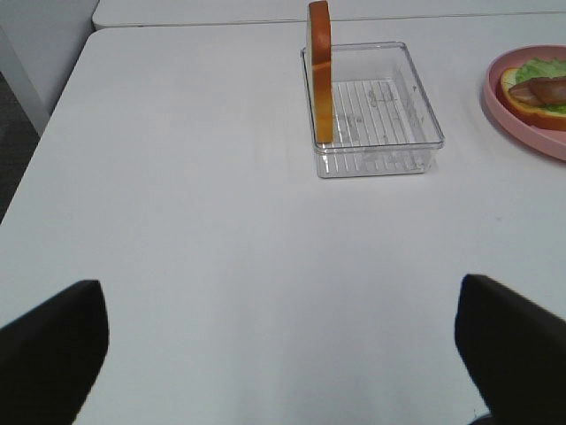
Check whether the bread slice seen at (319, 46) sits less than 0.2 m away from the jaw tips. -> no
